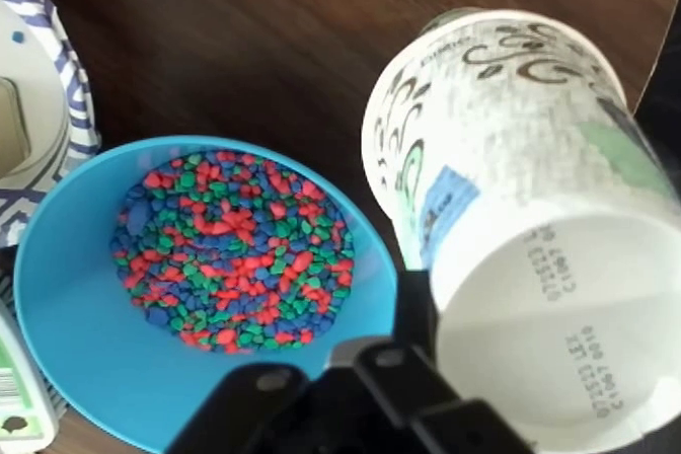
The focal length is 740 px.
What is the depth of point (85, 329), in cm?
36.5
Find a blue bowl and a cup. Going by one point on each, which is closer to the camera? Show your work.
Blue bowl: at (131, 376), depth ≈ 37.7 cm
Cup: at (528, 199), depth ≈ 14.4 cm
Depths: 14.4 < 37.7
Closer to the camera: cup
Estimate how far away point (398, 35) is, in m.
0.352
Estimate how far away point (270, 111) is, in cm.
36.7
